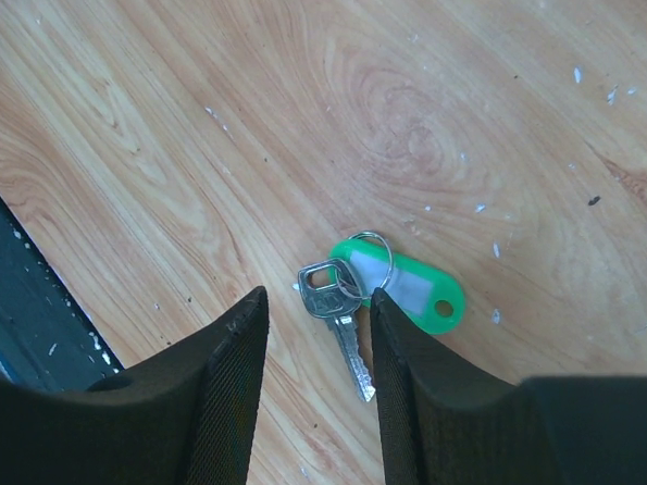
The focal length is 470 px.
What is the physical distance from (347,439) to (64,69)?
0.196 metres

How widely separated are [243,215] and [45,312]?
130mm

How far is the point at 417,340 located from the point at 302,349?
0.086 meters

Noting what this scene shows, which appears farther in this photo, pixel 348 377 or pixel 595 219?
pixel 348 377

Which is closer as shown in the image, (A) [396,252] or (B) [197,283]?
(A) [396,252]

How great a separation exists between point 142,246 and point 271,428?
9.4 centimetres

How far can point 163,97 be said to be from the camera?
0.613 ft

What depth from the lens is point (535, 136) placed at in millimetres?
134

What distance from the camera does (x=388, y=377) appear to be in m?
0.094

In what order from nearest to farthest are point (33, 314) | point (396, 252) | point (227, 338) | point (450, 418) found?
point (450, 418) → point (227, 338) → point (396, 252) → point (33, 314)

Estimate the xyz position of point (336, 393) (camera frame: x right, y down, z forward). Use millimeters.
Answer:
(5, 56, 174)

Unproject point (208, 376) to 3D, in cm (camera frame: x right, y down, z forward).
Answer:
(-2.0, 2.3, 8.1)

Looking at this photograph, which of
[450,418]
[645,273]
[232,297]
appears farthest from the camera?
[232,297]

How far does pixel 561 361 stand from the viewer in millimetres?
140

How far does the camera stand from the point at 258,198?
17.6 cm

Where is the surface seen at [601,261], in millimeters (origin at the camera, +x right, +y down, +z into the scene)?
(80, 5, 132)

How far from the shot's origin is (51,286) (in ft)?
0.759

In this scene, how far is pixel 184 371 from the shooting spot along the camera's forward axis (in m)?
0.083

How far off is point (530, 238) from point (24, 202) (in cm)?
22.8

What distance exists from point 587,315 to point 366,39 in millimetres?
109

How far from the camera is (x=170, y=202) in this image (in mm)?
193

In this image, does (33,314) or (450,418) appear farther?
(33,314)

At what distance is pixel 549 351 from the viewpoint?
14.1 cm
